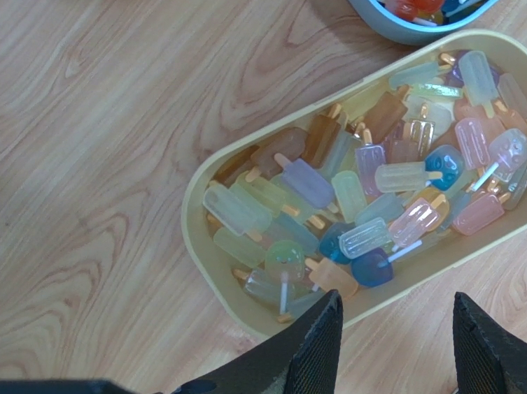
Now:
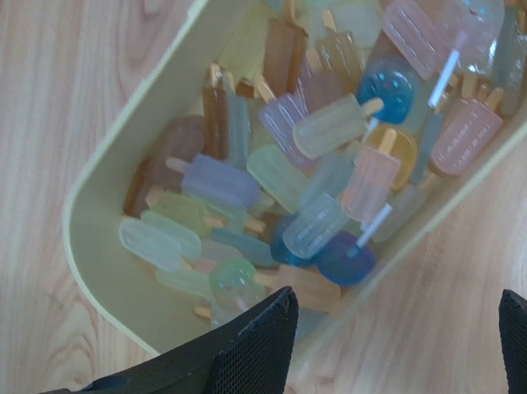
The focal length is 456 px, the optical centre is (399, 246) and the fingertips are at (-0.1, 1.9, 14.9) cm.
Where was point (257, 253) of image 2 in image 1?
[308, 243]
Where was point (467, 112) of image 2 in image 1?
[487, 200]
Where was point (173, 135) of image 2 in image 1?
[285, 138]
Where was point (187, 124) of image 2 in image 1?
[297, 134]
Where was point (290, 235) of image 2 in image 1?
[343, 238]
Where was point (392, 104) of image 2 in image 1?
[444, 178]
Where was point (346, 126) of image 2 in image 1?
[413, 180]
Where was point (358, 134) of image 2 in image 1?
[416, 188]
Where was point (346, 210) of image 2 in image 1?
[391, 234]
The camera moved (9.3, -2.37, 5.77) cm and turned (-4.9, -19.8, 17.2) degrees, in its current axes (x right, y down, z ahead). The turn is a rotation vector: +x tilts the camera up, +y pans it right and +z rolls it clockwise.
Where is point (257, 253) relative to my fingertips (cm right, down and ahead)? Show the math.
Same point in image 1: (308, 243)
Lens distortion: small
Without the rotation = (308, 243) rotated by (4.9, 19.8, -17.2) degrees = (462, 208)
Parallax in x = 462 - 257 = 205 px
Pixels from centre = 462 - 399 = 63 px
Depth = (focal length * move right - pixels from centre * move ahead) / parallax = (456 * 9.3 - 63 * 5.77) / 205 = (4240.8 - 363.51) / 205 = 3877.29 / 205 = 18.9 cm
Right of the camera = (x - centre x) * depth / focal length = (257 - 399) * 18.9 / 456 = -5.9 cm
Down from the camera = (y - centre y) * depth / focal length = (253 - 246) * 18.9 / 456 = 0.3 cm
From the fingertips = (right, down, depth) - fingertips = (-5.9, 0.3, 18.9) - (-0.1, 1.9, 14.9) = (-5.8, -1.6, 4.0) cm
Between the fingers? no
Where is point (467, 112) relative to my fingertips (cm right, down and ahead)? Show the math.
Same point in image 1: (487, 200)
Lens distortion: small
Without the rotation = (487, 200) rotated by (4.9, 19.8, -17.2) degrees = (642, 98)
Parallax in x = 642 - 467 = 175 px
Pixels from centre = 642 - 399 = 243 px
Depth = (focal length * move right - pixels from centre * move ahead) / parallax = (456 * 9.3 - 243 * 5.77) / 175 = (4240.8 - 1402.11) / 175 = 2838.69 / 175 = 16.2 cm
Right of the camera = (x - centre x) * depth / focal length = (467 - 399) * 16.2 / 456 = 2.4 cm
Down from the camera = (y - centre y) * depth / focal length = (112 - 246) * 16.2 / 456 = -4.8 cm
From the fingertips = (right, down, depth) - fingertips = (2.4, -4.8, 16.2) - (-0.1, 1.9, 14.9) = (2.5, -6.7, 1.3) cm
Between the fingers? no
